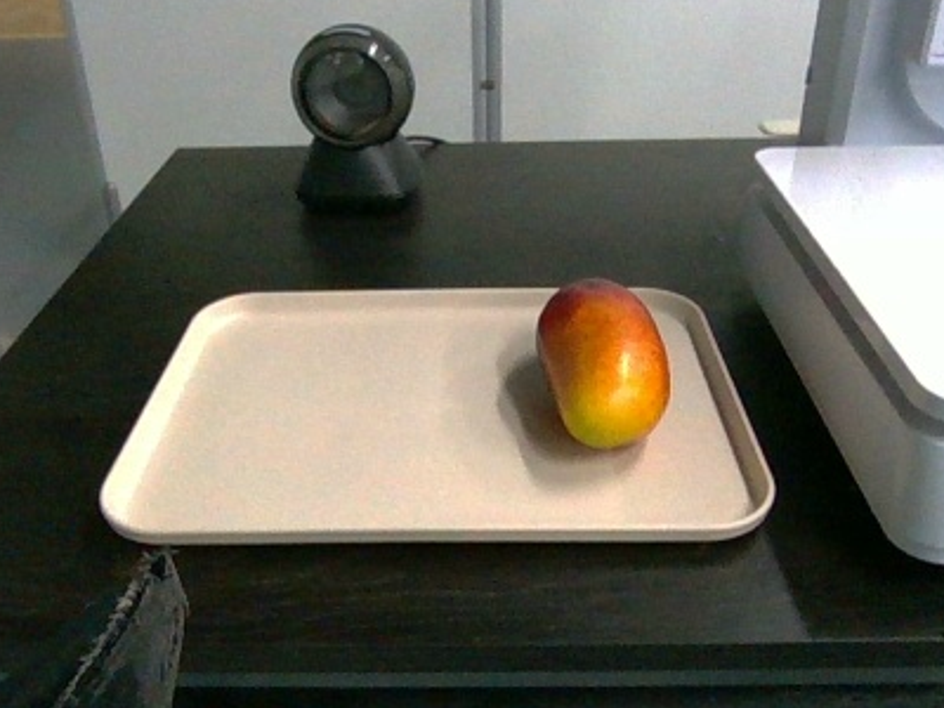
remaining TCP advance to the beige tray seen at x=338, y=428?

32.5 cm

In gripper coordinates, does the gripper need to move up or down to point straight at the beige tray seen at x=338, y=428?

down

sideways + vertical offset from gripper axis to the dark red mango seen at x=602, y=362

5.2 cm to the right / 15.9 cm down

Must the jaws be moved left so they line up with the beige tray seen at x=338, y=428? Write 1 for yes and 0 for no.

1

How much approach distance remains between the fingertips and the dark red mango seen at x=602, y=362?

30.4 cm

